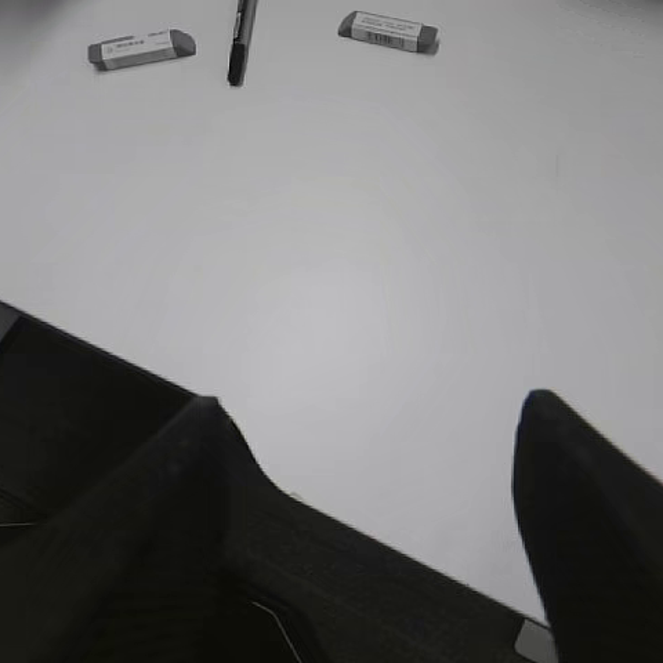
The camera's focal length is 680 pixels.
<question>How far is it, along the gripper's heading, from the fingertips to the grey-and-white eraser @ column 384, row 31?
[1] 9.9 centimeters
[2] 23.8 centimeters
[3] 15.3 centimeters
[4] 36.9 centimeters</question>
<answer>4</answer>
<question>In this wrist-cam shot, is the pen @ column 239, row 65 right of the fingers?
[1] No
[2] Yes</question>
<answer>1</answer>
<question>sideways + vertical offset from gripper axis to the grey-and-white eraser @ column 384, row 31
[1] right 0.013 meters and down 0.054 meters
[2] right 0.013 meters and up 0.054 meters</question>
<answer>2</answer>
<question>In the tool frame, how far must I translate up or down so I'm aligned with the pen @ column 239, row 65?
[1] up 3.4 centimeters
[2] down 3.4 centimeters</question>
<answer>1</answer>
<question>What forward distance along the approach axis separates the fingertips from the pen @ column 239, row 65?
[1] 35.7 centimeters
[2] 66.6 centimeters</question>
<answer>1</answer>
